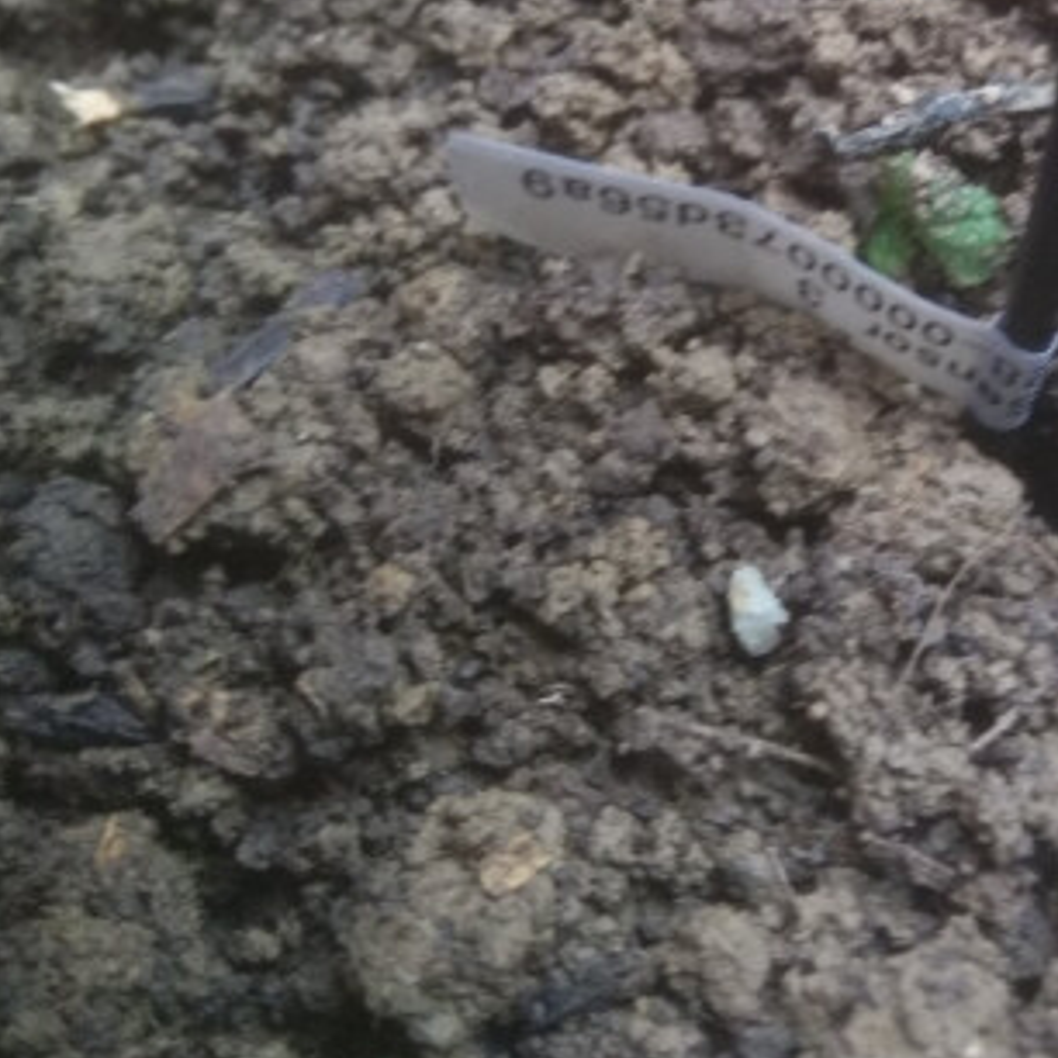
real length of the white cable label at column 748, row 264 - 48 mm.
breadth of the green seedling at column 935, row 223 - 11 mm.
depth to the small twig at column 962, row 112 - 218 mm.
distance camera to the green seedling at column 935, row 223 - 217 mm.
